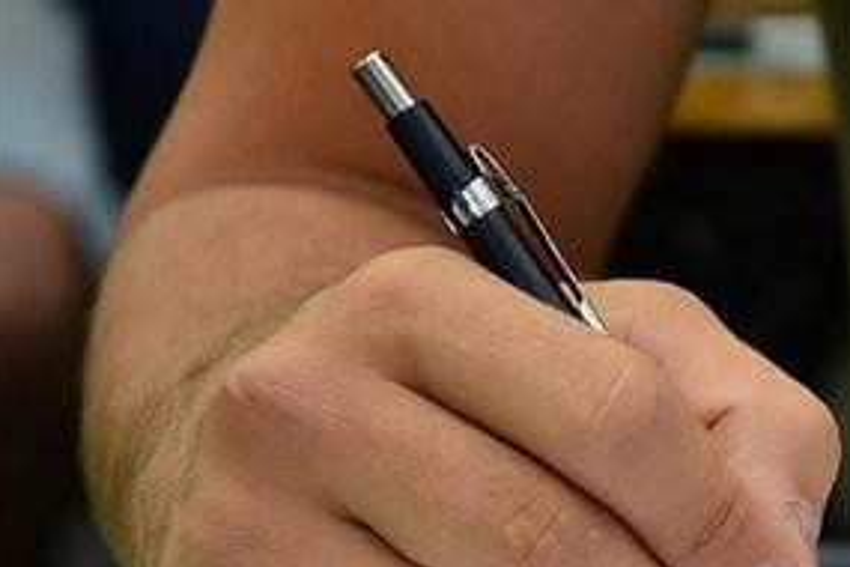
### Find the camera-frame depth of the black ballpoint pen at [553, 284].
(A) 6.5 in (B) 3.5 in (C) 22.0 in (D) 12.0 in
C

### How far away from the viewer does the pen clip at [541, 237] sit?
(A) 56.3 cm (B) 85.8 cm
A

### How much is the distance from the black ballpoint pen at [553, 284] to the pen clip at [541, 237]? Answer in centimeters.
0.9 cm

